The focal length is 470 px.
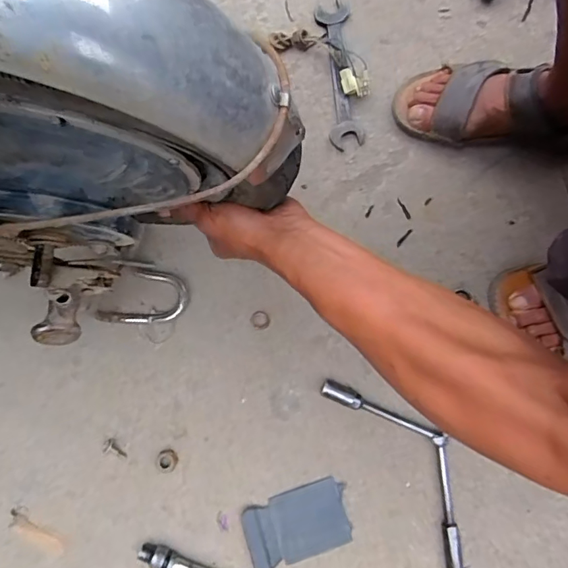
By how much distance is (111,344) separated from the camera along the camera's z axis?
56.0cm

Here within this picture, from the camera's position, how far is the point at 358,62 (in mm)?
600

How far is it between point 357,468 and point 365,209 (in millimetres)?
299

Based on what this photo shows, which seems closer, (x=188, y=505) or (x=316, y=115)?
(x=188, y=505)

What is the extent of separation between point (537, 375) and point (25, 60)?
30.8 centimetres

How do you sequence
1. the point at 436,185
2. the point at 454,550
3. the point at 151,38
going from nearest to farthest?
the point at 151,38
the point at 454,550
the point at 436,185

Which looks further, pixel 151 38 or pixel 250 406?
pixel 250 406

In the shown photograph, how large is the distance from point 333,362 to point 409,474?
147 millimetres

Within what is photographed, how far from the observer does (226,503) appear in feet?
1.756

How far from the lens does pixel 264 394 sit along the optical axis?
1.823 feet

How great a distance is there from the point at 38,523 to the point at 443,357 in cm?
47.7

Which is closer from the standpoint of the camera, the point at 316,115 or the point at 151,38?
the point at 151,38

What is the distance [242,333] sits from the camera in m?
0.564

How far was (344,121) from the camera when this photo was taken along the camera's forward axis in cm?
59.1

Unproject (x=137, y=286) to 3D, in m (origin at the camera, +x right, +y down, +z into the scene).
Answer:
(-0.175, 0.001, 0.567)

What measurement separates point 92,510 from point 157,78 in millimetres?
495

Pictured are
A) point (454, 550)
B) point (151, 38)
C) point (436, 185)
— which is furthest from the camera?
point (436, 185)

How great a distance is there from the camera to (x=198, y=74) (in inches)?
8.35

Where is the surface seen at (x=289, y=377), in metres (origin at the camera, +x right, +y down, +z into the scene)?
(0.007, 0.106, 0.558)

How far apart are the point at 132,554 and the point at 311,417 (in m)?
0.237

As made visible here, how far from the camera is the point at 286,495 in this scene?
53.5 centimetres

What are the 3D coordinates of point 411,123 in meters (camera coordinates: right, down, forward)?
(0.161, -0.204, 0.582)

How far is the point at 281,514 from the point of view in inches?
20.95
